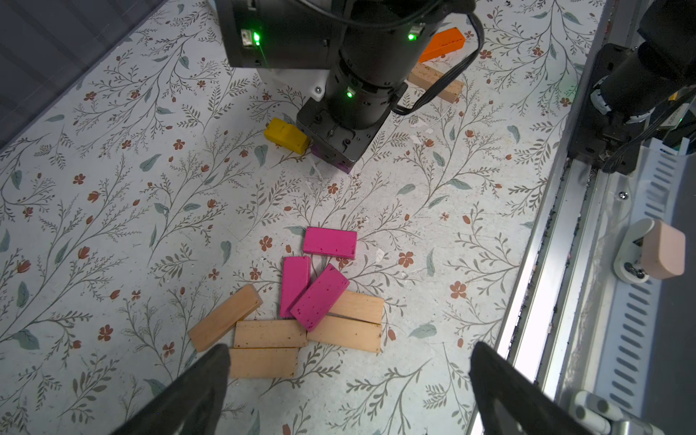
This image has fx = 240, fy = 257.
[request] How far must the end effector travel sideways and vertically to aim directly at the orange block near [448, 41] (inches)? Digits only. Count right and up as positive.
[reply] (6.0, 5.6)
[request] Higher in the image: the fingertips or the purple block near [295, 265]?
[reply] the purple block near [295, 265]
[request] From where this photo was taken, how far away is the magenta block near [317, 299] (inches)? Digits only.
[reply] 9.6
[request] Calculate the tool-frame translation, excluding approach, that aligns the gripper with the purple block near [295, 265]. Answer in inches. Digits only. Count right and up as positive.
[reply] (-2.2, -3.1)
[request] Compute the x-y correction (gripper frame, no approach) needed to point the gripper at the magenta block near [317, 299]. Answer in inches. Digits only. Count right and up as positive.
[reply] (-1.2, -3.6)
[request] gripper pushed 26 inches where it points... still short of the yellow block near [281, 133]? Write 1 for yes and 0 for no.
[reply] 0
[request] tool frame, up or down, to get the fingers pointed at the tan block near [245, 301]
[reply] down
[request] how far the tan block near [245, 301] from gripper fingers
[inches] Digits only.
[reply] 8.0
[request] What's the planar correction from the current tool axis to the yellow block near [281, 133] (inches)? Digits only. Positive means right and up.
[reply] (-3.5, 1.3)
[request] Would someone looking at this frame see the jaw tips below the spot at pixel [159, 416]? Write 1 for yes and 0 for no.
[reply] 0
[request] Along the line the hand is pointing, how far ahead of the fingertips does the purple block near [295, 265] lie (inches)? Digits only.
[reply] 6.2
